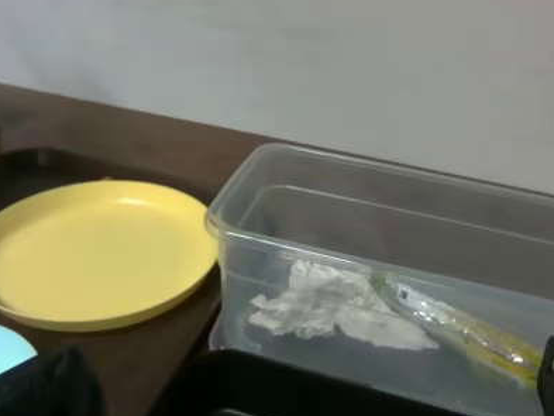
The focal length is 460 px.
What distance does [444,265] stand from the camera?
14.21 inches

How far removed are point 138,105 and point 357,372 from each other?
1.735ft

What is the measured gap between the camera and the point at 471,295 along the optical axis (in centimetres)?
23.0

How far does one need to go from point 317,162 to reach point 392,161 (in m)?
0.285

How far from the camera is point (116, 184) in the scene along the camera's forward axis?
441 millimetres

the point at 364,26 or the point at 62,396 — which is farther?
the point at 364,26

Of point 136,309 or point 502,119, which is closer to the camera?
point 136,309

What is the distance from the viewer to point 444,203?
33.8cm

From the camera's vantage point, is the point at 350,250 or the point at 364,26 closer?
the point at 350,250

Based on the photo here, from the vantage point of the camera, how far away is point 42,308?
0.320m

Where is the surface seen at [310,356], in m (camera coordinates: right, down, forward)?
(0.021, 0.092, 0.283)

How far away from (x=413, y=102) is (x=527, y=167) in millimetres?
165

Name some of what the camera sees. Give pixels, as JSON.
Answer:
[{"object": "clear bin", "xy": [450, 229]}]

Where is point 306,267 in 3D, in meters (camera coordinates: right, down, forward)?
(0.017, 0.033, 0.251)

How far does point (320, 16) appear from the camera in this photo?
0.545 metres

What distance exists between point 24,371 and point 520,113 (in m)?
0.575

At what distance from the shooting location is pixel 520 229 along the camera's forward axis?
1.088ft

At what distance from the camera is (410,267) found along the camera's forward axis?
1.211 ft
